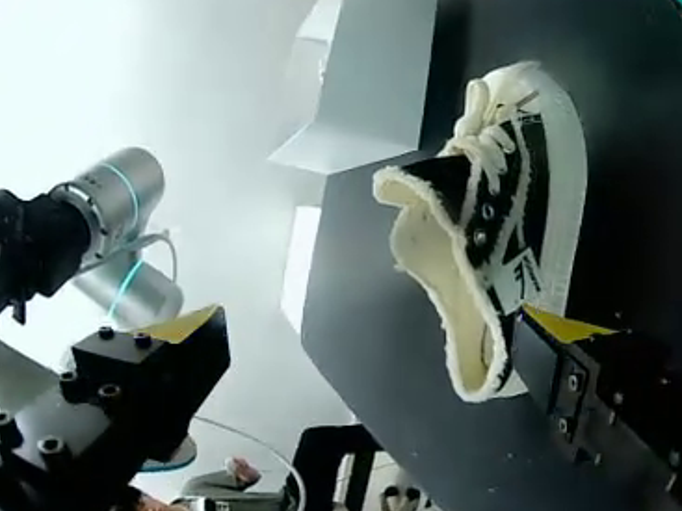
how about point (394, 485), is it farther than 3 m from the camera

No

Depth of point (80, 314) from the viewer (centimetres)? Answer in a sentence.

From the lens, point (80, 314) is about 139.7 cm away.

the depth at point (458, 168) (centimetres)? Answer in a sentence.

Point (458, 168) sits 23.1 cm from the camera.

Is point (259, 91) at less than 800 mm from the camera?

No

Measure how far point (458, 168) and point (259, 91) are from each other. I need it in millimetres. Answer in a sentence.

A straight line from point (458, 168) to point (259, 91) would be 1547 mm long.

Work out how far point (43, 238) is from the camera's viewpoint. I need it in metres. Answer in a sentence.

The estimated depth of point (43, 238) from the camera is 0.277 m.

